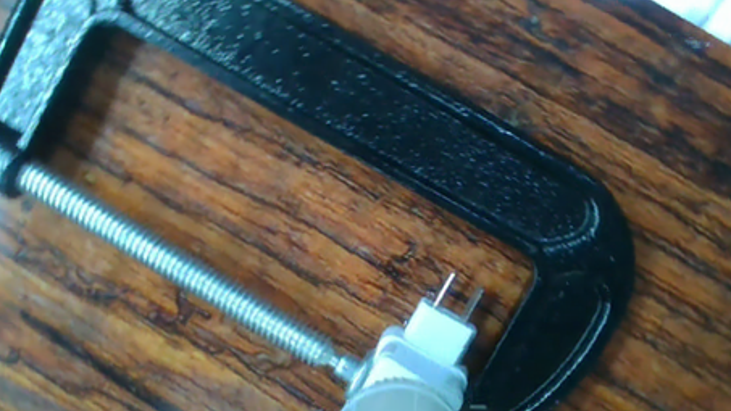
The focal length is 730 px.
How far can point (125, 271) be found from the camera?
13.81 inches

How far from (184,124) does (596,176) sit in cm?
18.7

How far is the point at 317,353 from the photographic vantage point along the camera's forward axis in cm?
32.3

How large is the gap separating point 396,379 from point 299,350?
3.38 inches

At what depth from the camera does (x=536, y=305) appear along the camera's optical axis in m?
0.31

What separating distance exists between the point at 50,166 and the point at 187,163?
0.06 metres

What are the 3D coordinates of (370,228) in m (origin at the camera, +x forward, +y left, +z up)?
(0.333, -0.002, -0.010)

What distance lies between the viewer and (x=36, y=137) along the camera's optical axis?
1.111 ft

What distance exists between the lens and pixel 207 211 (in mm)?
343

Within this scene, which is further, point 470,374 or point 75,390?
point 75,390

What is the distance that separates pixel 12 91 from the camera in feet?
1.10

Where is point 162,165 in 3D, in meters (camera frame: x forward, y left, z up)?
(0.344, 0.093, 0.019)

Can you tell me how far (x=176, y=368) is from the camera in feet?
1.15

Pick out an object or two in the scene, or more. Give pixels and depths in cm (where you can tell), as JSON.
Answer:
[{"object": "small white socket block", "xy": [439, 327], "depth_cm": 31.4}, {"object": "light bulb", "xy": [397, 400]}]

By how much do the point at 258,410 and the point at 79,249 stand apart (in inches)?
4.47

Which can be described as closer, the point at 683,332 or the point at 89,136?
the point at 683,332

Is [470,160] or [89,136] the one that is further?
[89,136]

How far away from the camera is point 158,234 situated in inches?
13.46
